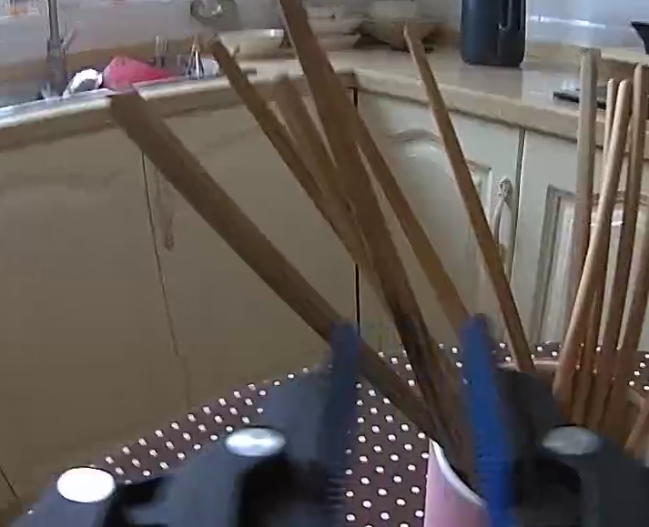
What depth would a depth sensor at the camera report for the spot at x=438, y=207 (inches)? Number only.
38.4
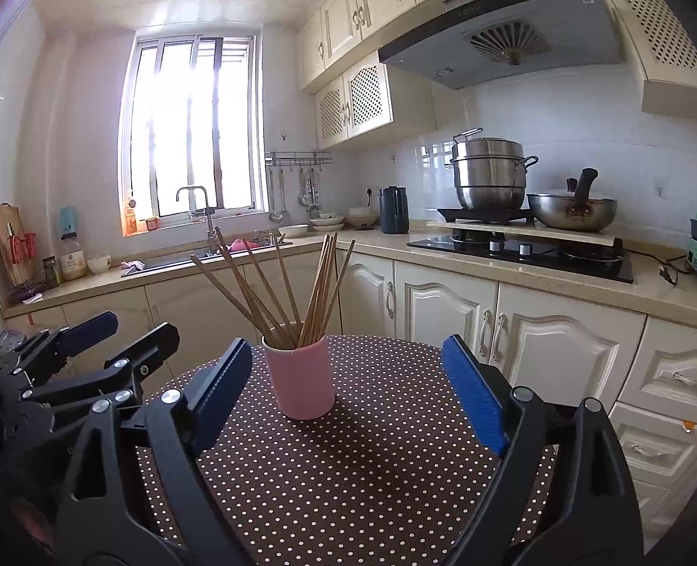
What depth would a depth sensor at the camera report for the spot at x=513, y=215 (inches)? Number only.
29.7
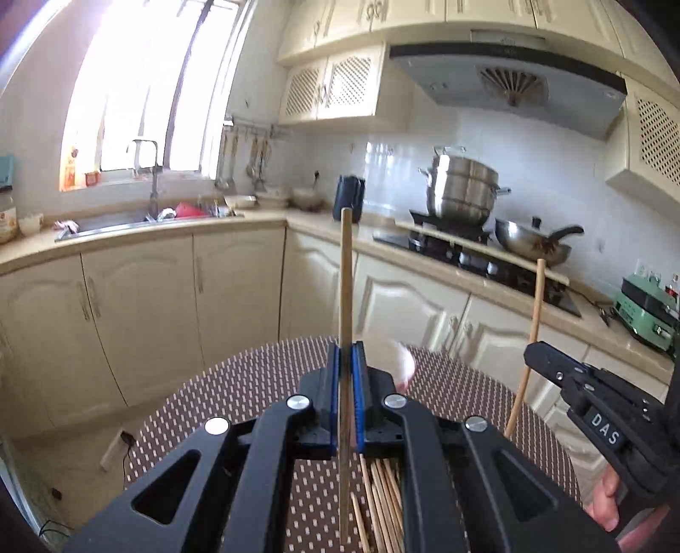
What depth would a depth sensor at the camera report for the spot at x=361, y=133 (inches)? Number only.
56.2
